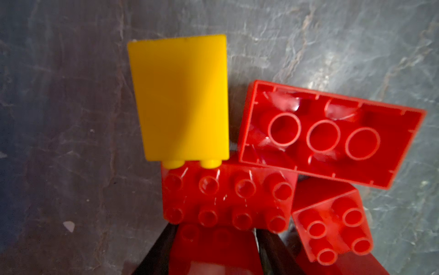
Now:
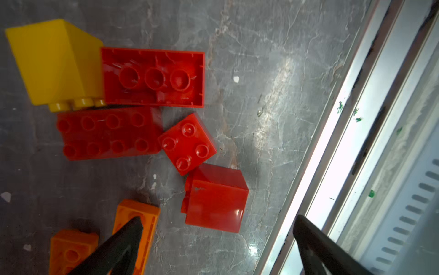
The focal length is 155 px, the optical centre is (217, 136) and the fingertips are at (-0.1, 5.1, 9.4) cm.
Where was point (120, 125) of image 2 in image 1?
[254, 195]
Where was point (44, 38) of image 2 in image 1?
[188, 65]
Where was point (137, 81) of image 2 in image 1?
[294, 137]
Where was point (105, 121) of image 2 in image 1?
[233, 186]
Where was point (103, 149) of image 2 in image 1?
[220, 219]
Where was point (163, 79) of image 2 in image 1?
[335, 139]
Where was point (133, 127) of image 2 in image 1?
[274, 200]
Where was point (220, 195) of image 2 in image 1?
out of view
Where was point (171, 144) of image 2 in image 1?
[320, 230]
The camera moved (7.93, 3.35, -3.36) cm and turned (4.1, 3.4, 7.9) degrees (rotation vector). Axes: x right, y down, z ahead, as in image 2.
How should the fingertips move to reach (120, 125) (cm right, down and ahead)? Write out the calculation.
In image 1: (254, 195)
Lens distortion: small
Without the rotation = (254, 195) rotated by (-4.1, -3.4, -7.9) degrees = (254, 202)
Shift in x = 254 − 120 = 134 px
Pixels from centre = 254 − 217 = 37 px
Depth = (focal length × move right − pixels from centre × move ahead) / shift = (155 × 7.93 − 37 × (-3.36)) / 134 = (1229.15 − (-124.32)) / 134 = 1353.47 / 134 = 10.1 cm
Right of the camera = (x − centre x) × depth / focal length = (120 − 217) × 10.1 / 155 = -6.3 cm
Down from the camera = (y − centre y) × depth / focal length = (125 − 136) × 10.1 / 155 = -0.7 cm
From the fingertips = (right, down, depth) − fingertips = (-6.3, -0.7, 10.1) − (-0.1, 5.1, 9.4) = (-6.2, -5.8, 0.7) cm
Would the fingertips close on that exact spot? no
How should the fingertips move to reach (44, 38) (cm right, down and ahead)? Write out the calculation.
In image 1: (188, 65)
Lens distortion: small
Without the rotation = (188, 65) rotated by (-4.1, -3.4, -7.9) degrees = (171, 82)
Shift in x = 171 − 44 = 127 px
Pixels from centre = 171 − 217 = -46 px
Depth = (focal length × move right − pixels from centre × move ahead) / shift = (155 × 7.93 − (-46) × (-3.36)) / 127 = (1229.15 − 154.56) / 127 = 1074.59 / 127 = 8.5 cm
Right of the camera ≈ -9.5 cm
Down from the camera ≈ -5.0 cm
From the fingertips = (right, down, depth) − fingertips = (-9.5, -5.0, 8.5) − (-0.1, 5.1, 9.4) = (-9.4, -10.1, -0.9) cm
Would the fingertips close on that exact spot? no
